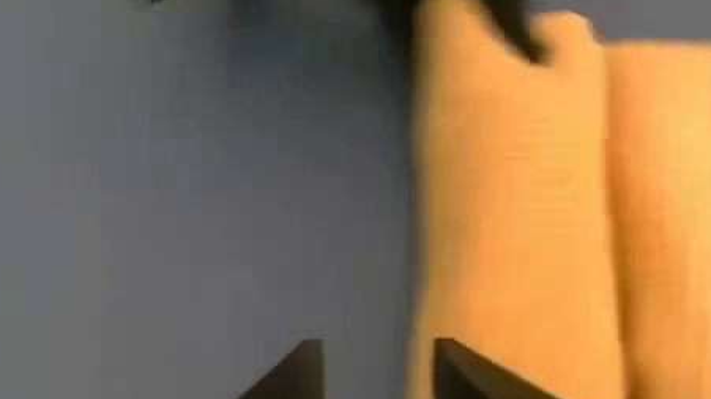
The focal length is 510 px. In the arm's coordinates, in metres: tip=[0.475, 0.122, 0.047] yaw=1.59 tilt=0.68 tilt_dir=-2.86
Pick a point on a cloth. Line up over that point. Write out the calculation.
Cloth: at (623, 161)
Going straight down, the gripper lands at: (397, 380)
Gap right in the image ≈ 0.071 m
Gap up in the image ≈ 0.064 m
Image right, in the arm's axes = (cos(yaw), sin(yaw)) = (cos(1.59), sin(1.59)) = (-0.019, 1.000)
Image up, in the arm's axes = (-sin(yaw), cos(yaw)) = (-1.000, -0.019)
Move = gap right × image right + gap up × image up = 0.071 × (-0.019, 1.000) + 0.064 × (-1.000, -0.019) = (-0.065, 0.070) m
Target = tip + move = (0.475, 0.122) + (-0.065, 0.070) = (0.410, 0.192) m
Distance to move = √((-0.065)² + 0.070²) = 0.096 m
Lined up already (within 0.02 m)? 0.096 ≥ 0.02, so no
